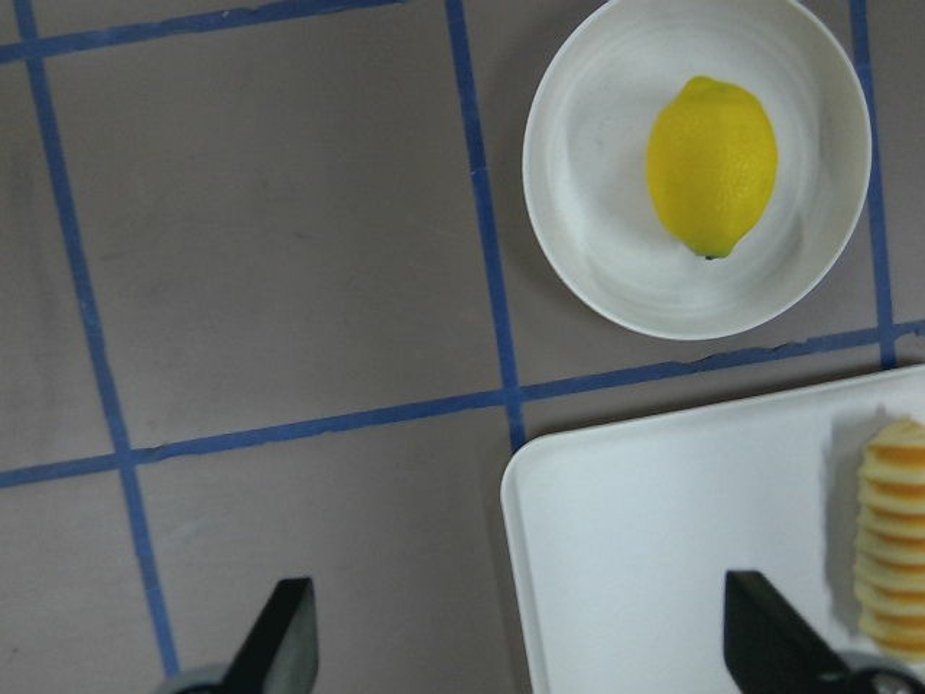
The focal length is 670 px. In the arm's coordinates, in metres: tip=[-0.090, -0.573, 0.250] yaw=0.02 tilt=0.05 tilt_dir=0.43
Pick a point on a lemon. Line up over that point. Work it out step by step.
Lemon: pixel (711, 174)
Where the gripper would land: (468, 411)
Error right in the image ≈ 0.123 m
Error up in the image ≈ 0.130 m
Image right, in the arm's axes = (cos(yaw), sin(yaw)) = (cos(0.02), sin(0.02)) = (1.000, 0.020)
Image up, in the arm's axes = (-sin(yaw), cos(yaw)) = (-0.020, 1.000)
Move = error right · image right + error up · image up = 0.123 · (1.000, 0.020) + 0.130 · (-0.020, 1.000) = (0.120, 0.132) m
Goal = tip + move = (-0.090, -0.573) + (0.120, 0.132) = (0.030, -0.441) m
Length of the move = √(0.120² + 0.132²) = 0.178 m
Lined up already (within 0.02 m)? 0.178 ≥ 0.02, so no
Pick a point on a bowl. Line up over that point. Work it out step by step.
Bowl: pixel (630, 57)
Where the gripper would land: (468, 411)
Error right in the image ≈ 0.096 m
Error up in the image ≈ 0.205 m
Image right, in the arm's axes = (cos(yaw), sin(yaw)) = (cos(0.02), sin(0.02)) = (1.000, 0.020)
Image up, in the arm's axes = (-sin(yaw), cos(yaw)) = (-0.020, 1.000)
Move = error right · image right + error up · image up = 0.096 · (1.000, 0.020) + 0.205 · (-0.020, 1.000) = (0.092, 0.207) m
Goal = tip + move = (-0.090, -0.573) + (0.092, 0.207) = (0.002, -0.366) m
Length of the move = √(0.092² + 0.207²) = 0.227 m
Lined up already (within 0.02 m)? 0.227 ≥ 0.02, so no
